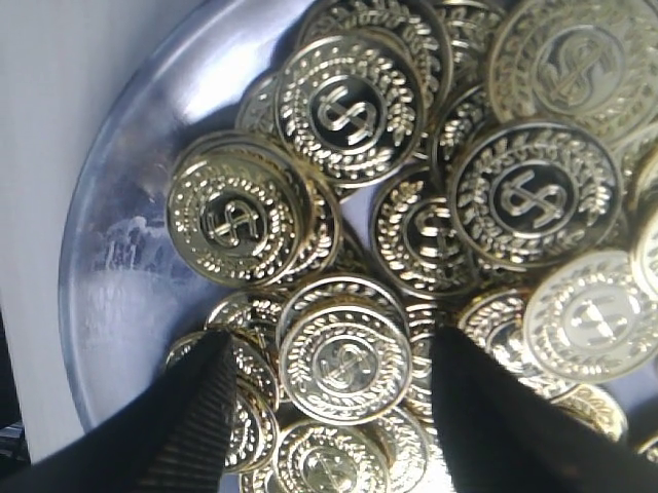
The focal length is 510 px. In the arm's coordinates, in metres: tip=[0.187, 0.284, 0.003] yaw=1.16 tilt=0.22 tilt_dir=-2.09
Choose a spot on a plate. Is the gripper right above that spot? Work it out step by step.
Plate: at (134, 258)
Where the gripper would land: (340, 347)
Gap right in the image ~ -0.056 m
Gap up in the image ~ 0.018 m
Image right, in the arm's axes = (cos(yaw), sin(yaw)) = (cos(1.16), sin(1.16)) = (0.399, 0.917)
Image up, in the arm's axes = (-sin(yaw), cos(yaw)) = (-0.917, 0.399)
Move = gap right * image right + gap up * image up = -0.056 * (0.399, 0.917) + 0.018 * (-0.917, 0.399) = (-0.039, -0.044) m
New position = tip + move = (0.187, 0.284) + (-0.039, -0.044) = (0.148, 0.240) m
Length of the move = sqrt((-0.039)**2 + (-0.044)**2) = 0.059 m
Lined up (within 0.02 m)? 0.059 >= 0.02, so no
